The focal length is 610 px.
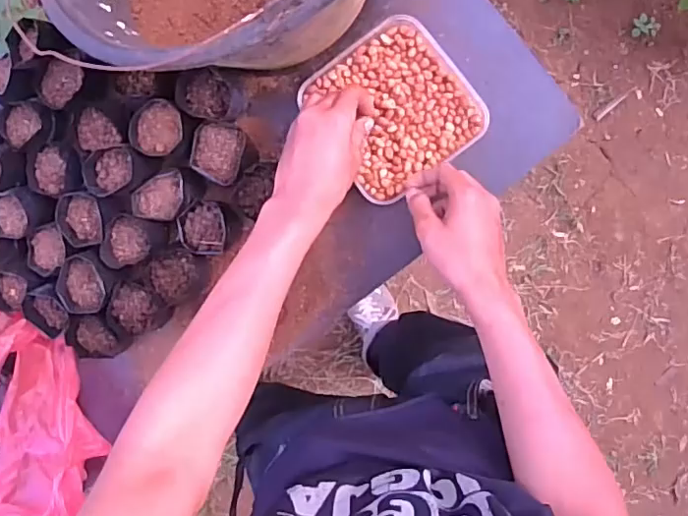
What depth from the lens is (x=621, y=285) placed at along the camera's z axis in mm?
1388

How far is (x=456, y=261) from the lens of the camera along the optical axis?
498 millimetres

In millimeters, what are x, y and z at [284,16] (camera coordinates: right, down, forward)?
(-41, -168, 397)

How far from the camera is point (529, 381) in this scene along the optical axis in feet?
1.476

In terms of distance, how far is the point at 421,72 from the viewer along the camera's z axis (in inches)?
23.22

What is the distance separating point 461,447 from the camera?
1.565ft

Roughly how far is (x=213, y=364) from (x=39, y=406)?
400mm

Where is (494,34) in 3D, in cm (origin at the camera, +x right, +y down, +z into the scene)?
(16.1, -23.3, 59.4)

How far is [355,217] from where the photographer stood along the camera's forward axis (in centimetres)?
63.9

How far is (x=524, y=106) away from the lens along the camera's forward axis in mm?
586

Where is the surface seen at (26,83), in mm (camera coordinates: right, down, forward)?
(-360, -194, 598)

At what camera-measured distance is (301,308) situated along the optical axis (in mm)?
652

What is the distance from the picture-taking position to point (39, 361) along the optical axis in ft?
2.220
